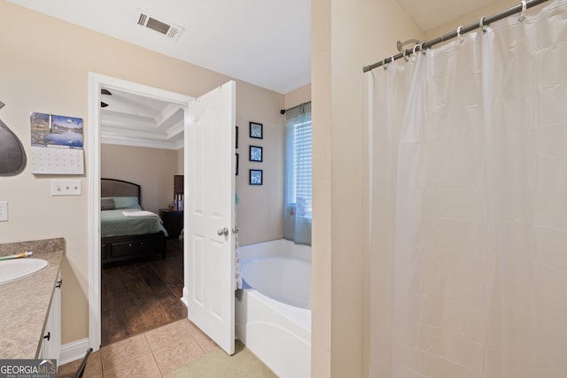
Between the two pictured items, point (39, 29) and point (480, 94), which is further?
point (39, 29)

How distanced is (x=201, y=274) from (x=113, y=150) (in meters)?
5.12

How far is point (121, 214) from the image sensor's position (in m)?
4.18

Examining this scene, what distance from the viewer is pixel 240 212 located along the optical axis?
2637 mm

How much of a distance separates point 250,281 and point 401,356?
1.60 m

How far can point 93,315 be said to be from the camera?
5.81 ft

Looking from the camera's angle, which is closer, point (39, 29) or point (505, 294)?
point (505, 294)

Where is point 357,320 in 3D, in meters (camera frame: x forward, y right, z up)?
(1.19, 0.38, -0.68)

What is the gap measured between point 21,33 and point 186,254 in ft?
6.73

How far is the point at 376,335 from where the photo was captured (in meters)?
1.13

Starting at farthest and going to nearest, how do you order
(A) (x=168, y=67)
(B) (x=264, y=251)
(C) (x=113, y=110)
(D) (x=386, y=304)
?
(C) (x=113, y=110), (B) (x=264, y=251), (A) (x=168, y=67), (D) (x=386, y=304)

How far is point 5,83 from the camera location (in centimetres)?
150

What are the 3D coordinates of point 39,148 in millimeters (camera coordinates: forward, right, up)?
(1589, -1677, 280)

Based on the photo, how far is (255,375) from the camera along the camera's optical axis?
1590mm

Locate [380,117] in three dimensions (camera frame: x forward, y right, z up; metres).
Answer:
(1.13, 0.47, 0.35)

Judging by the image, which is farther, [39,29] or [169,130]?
[169,130]

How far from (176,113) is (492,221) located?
4.37m

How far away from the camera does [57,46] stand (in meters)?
1.65

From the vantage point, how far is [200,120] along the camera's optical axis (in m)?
2.14

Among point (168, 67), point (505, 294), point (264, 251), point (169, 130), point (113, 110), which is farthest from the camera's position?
point (169, 130)

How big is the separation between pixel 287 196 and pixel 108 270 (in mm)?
2928

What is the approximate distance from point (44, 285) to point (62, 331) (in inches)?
38.9

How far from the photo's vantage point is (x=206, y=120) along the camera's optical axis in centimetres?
205
